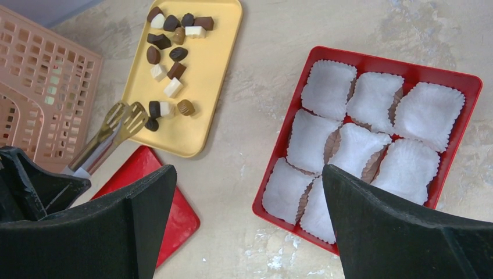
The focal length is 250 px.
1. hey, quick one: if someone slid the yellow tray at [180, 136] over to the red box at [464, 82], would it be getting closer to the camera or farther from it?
Closer.
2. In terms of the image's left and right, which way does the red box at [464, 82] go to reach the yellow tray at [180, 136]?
Left.
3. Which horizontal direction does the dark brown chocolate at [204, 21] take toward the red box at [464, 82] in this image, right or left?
Right.
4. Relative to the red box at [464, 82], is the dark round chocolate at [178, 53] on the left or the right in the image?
Left.
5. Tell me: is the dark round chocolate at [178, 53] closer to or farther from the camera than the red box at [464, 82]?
Farther.
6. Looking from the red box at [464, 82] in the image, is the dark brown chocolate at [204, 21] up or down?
Up.
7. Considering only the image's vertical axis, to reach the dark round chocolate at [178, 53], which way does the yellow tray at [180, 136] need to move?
Up.
